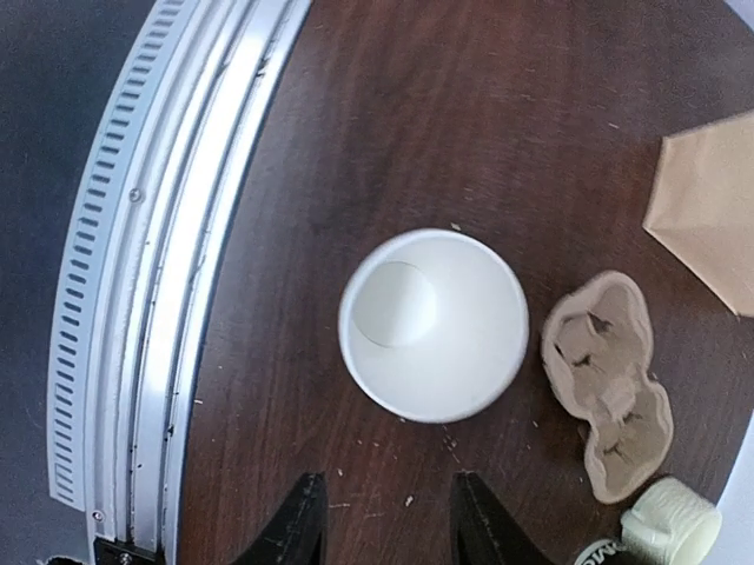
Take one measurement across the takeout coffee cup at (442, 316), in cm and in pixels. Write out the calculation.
Actual size ≈ 8.5 cm
Edge pixels: (366, 393), (500, 259)
Size in pixels = sqrt((500 - 366)^2 + (393 - 259)^2) = 190 px
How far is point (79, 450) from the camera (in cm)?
24.1
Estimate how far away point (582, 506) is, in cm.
33.1
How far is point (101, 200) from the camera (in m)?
0.240
